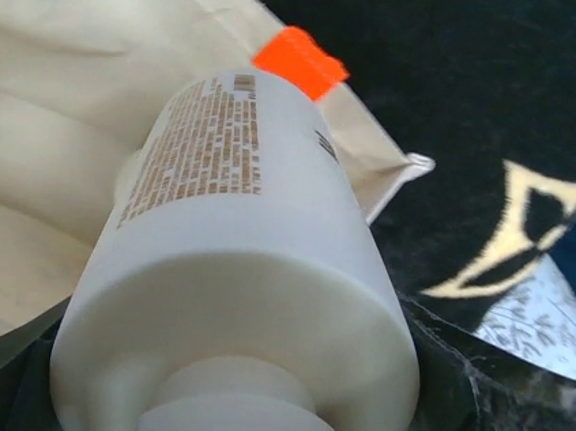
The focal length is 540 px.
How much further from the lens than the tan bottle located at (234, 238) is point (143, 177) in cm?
Approx. 3.6 centimeters
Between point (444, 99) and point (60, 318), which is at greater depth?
Point (444, 99)
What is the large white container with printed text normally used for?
Holding a liquid product
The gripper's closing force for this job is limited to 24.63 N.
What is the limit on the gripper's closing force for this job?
The closing force is limited to 24.63 N.
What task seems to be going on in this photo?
A gripper seems to be moving a bottle over or near a cream-coloured fabric bag.
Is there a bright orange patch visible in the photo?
Yes, there is a bright orange patch at the edge of the cream-coloured fabric.
